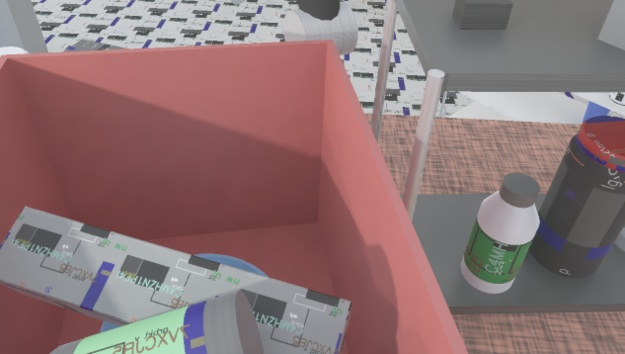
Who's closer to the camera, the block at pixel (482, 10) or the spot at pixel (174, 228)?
The block at pixel (482, 10)
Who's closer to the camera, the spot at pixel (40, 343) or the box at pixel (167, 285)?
The box at pixel (167, 285)
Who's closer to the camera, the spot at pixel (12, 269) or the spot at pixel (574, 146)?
The spot at pixel (12, 269)
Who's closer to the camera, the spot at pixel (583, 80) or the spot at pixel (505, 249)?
The spot at pixel (583, 80)
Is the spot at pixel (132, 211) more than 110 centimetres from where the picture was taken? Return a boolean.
False
